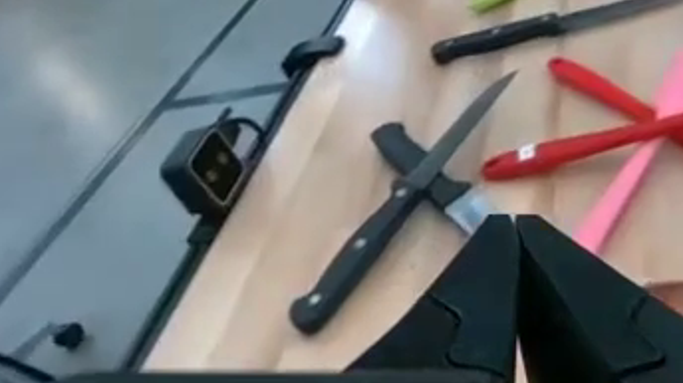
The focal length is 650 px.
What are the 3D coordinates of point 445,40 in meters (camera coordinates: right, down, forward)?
(0.085, -0.122, 0.507)

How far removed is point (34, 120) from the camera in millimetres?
3189

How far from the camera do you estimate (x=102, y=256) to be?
210.7 centimetres

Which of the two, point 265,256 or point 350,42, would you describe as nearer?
point 265,256

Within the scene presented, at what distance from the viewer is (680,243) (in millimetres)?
297

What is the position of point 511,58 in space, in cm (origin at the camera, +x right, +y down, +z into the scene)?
(13.0, -10.1, 47.2)

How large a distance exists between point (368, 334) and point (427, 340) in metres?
0.29

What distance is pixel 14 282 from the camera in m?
2.21

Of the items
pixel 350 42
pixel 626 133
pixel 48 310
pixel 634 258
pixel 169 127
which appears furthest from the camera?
pixel 169 127

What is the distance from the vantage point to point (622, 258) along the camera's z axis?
30.6 centimetres

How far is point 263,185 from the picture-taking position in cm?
48.6

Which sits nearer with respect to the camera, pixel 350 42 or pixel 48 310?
pixel 350 42

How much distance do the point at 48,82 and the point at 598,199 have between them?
3571 mm

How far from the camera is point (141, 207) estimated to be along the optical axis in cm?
222.7

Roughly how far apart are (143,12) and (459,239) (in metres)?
3.76

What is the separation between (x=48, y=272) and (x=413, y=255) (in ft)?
6.66

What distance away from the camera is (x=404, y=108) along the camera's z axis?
0.48 m

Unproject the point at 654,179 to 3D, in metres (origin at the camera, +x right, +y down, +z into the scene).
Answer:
(0.171, -0.006, 0.331)

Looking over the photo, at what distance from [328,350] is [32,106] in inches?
132.20

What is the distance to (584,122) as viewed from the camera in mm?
388

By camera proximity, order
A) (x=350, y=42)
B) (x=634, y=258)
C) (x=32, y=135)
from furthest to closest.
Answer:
(x=32, y=135), (x=350, y=42), (x=634, y=258)

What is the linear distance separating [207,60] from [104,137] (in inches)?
21.35

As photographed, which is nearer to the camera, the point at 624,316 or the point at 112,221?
the point at 624,316
